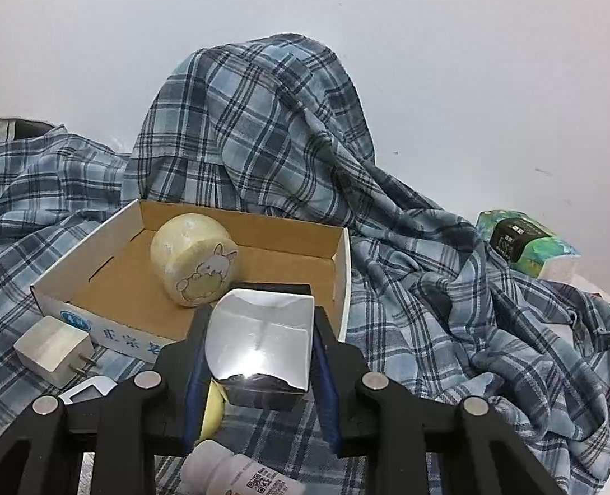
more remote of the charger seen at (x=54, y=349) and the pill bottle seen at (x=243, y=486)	The charger.
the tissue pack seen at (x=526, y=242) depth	0.357 m.
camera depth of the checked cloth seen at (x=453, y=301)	0.267 m.
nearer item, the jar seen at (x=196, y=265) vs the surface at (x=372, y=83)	The jar seen at (x=196, y=265).
